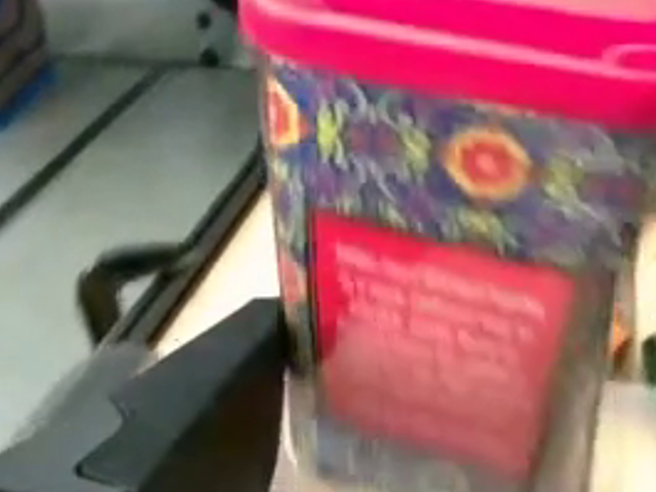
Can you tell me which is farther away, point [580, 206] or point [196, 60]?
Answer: point [196, 60]
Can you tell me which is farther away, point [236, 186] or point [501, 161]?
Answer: point [236, 186]
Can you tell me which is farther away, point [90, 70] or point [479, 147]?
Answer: point [90, 70]
